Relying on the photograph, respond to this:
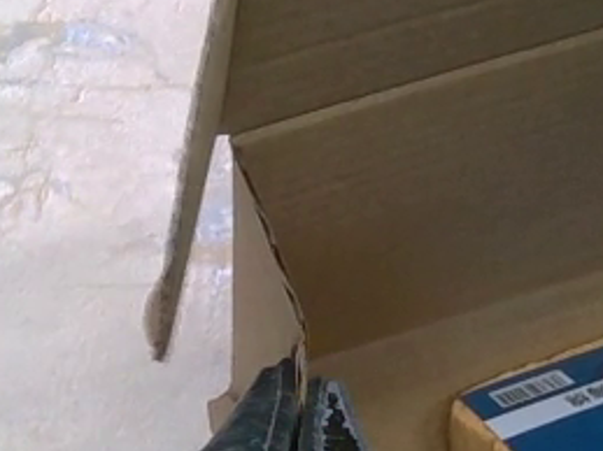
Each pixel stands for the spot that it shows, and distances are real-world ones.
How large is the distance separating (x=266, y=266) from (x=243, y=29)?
42 millimetres

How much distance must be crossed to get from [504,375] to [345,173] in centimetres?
8.3

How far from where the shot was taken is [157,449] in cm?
23.1

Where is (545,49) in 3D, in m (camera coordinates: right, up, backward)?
(0.040, 0.029, -0.147)

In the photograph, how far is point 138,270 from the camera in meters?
0.26

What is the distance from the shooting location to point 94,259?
0.839 feet

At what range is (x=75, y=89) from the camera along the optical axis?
0.932 ft

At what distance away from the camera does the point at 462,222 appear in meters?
0.18

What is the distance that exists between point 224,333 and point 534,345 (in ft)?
0.28

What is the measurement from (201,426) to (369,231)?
9.3 cm

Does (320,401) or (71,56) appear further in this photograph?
(71,56)

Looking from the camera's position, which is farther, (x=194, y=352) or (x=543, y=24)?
(x=194, y=352)

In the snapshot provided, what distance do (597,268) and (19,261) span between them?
5.95 inches

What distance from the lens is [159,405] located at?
0.24m

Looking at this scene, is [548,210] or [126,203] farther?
[126,203]

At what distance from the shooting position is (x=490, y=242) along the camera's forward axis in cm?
18.5

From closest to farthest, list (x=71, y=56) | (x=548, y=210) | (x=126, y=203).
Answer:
1. (x=548, y=210)
2. (x=126, y=203)
3. (x=71, y=56)

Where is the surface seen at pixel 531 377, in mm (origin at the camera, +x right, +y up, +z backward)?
(54, -36, -209)

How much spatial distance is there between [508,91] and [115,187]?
0.15m

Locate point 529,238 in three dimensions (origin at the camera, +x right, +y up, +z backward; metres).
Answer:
(0.048, -0.003, -0.189)

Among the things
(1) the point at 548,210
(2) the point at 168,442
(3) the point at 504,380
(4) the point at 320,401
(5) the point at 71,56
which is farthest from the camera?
(5) the point at 71,56

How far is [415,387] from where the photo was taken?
0.696 feet

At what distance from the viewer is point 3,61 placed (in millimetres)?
283
